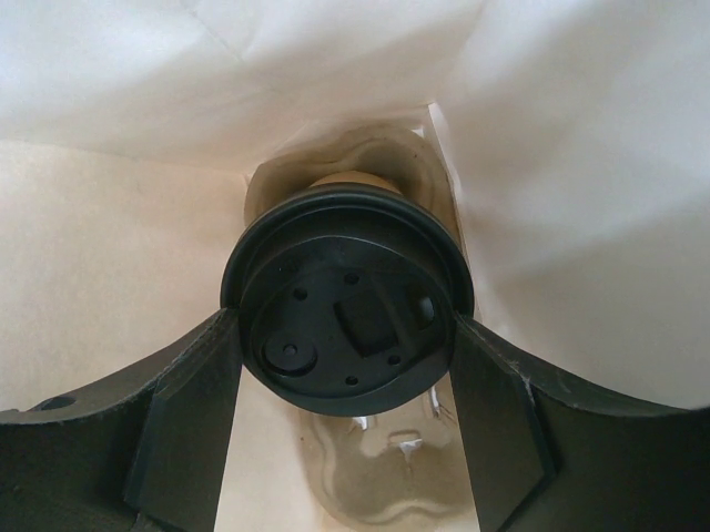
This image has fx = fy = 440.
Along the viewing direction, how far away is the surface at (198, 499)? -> Around 102 mm
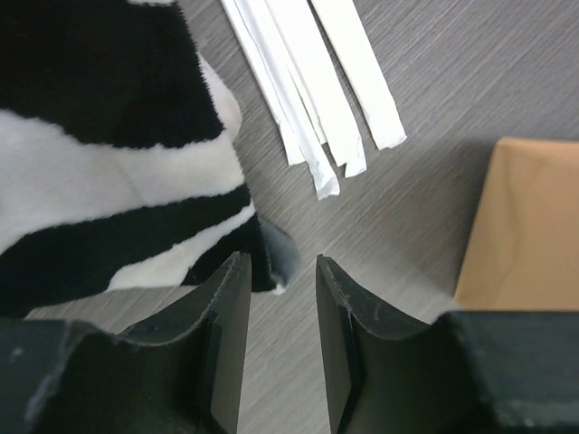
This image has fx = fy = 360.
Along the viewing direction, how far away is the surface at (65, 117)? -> Around 104 mm
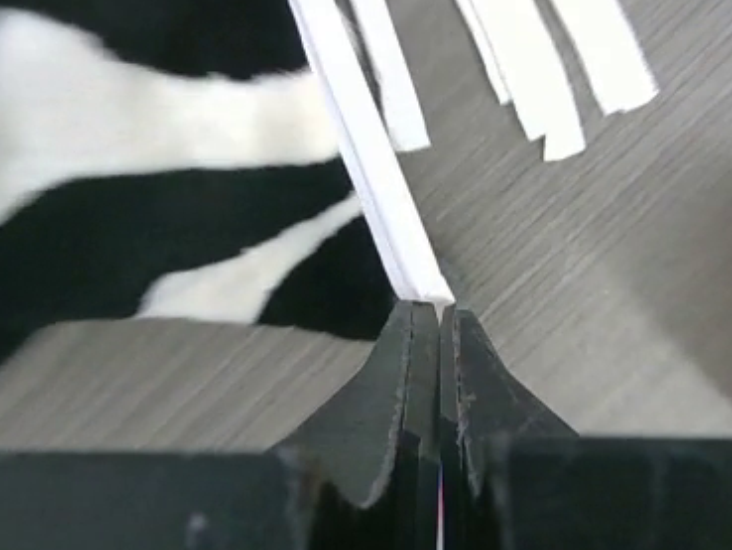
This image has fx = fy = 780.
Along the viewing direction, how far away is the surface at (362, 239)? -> Around 250 mm
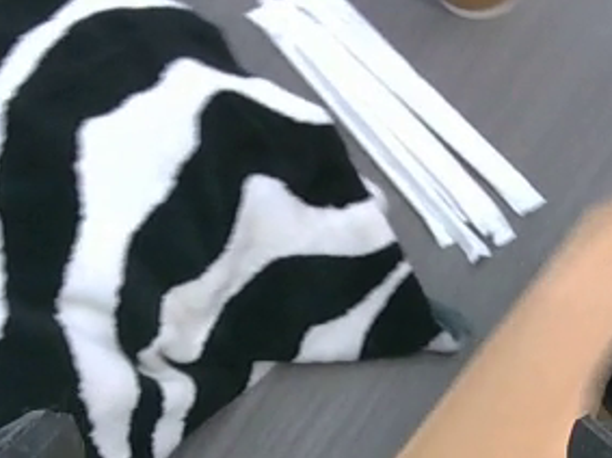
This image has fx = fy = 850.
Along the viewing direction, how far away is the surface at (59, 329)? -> Around 415 mm
